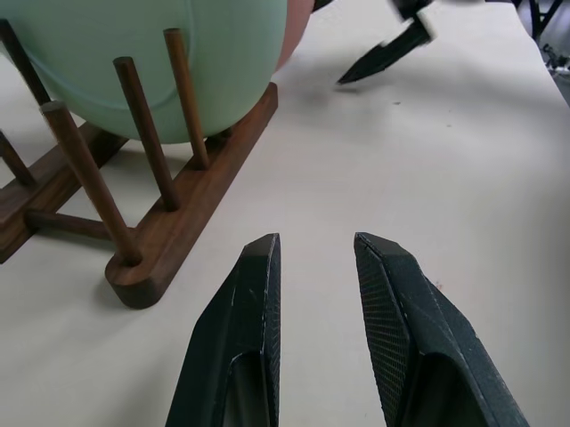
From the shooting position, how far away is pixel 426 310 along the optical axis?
0.214ft

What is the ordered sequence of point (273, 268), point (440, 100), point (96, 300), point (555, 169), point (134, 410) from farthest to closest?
point (440, 100) → point (555, 169) → point (96, 300) → point (134, 410) → point (273, 268)

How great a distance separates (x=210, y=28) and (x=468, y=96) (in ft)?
0.830

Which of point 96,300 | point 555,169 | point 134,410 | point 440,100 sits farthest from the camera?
point 440,100

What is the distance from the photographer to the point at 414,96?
12.54 inches

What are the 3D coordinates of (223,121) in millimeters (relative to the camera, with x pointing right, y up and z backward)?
(-38, 58, -216)

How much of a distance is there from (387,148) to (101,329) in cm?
21.7

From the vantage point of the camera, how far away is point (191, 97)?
0.602 feet

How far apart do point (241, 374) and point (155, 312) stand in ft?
0.415

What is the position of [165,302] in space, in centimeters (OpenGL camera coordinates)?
(-6.0, -4.4, -17.6)

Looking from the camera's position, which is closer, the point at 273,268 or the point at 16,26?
the point at 273,268

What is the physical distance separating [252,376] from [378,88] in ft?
1.054

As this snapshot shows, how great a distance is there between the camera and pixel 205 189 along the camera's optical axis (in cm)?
20.6

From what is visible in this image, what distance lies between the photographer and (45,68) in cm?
20.5

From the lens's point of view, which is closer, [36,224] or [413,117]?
[36,224]

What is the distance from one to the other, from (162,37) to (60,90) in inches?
3.45

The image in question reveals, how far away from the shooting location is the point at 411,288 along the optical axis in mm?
70

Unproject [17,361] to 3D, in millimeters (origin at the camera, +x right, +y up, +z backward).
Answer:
(-120, -66, -156)

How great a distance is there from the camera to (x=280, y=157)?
259 millimetres

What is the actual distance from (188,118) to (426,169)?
0.160m

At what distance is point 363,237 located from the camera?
0.095 metres

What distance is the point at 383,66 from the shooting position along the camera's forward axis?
0.310 m

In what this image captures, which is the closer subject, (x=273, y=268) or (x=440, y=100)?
(x=273, y=268)
